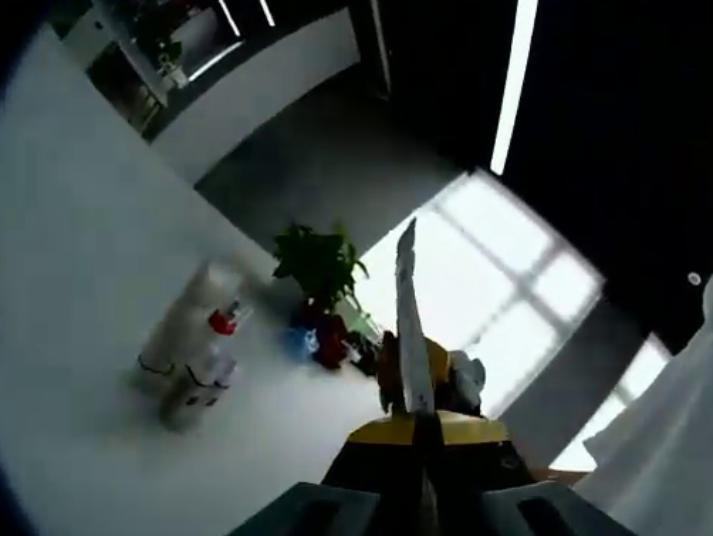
Estimate the camera's range to point (320, 191).
2.82m
Guess how far point (222, 142) is from the lens.
2.51m
How much more distant from the viewpoint is point (306, 107) than point (260, 98)?
0.90m
Find how much deeper point (537, 452) is than the potted green plant at pixel (316, 259) in this image.
0.64m
What distance separates point (543, 341) from the camera?
1.98m
How far from the camera would you say point (188, 432) is?
0.28m
Determine the distance from point (320, 191) to the potted green plant at pixel (316, 259).
1.93m
